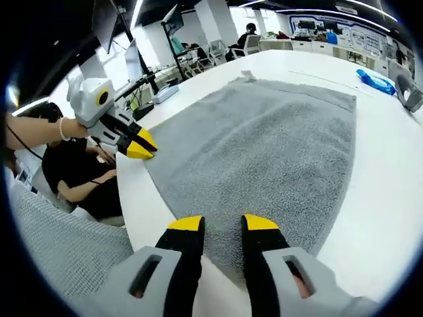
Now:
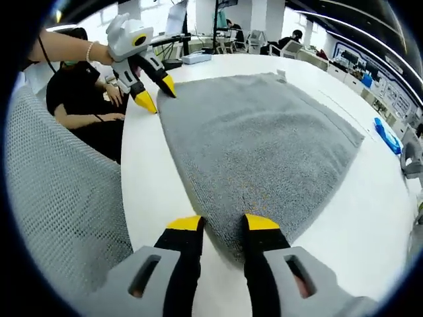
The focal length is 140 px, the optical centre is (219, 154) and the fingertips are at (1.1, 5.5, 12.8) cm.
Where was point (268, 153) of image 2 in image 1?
[260, 169]
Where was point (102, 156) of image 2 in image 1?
[107, 227]
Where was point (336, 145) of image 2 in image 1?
[330, 121]
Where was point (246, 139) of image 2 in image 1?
[232, 162]
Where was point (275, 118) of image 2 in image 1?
[255, 125]
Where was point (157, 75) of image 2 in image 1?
[131, 131]
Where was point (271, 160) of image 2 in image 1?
[265, 176]
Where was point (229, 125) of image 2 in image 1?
[211, 155]
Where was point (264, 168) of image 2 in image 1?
[260, 188]
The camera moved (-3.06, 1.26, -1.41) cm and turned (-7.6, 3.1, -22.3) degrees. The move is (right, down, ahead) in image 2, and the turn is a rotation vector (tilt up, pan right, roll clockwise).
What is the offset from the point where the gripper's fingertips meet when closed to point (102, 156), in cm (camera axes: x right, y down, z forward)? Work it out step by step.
Match in image 1: (107, 227)
Lens distortion: too large to triangulate
Depth by eye: about 14.3 cm
Right of the camera: about -16.2 cm
Down from the camera: about 0.4 cm
Offset = (right, down, depth) - fingertips = (-16.2, 0.4, 14.3) - (1.1, 5.5, 12.8) = (-17.3, -5.1, 1.5) cm
Would the fingertips close on that exact spot? no
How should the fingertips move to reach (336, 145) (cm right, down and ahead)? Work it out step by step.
Match in image 1: (330, 121)
Lens distortion: too large to triangulate
Depth by eye: about 18.6 cm
Right of the camera: about 21.1 cm
Down from the camera: about -1.6 cm
Offset = (right, down, depth) - fingertips = (21.1, -1.6, 18.6) - (1.1, 5.5, 12.8) = (20.0, -7.1, 5.8) cm
Would the fingertips close on that exact spot? no
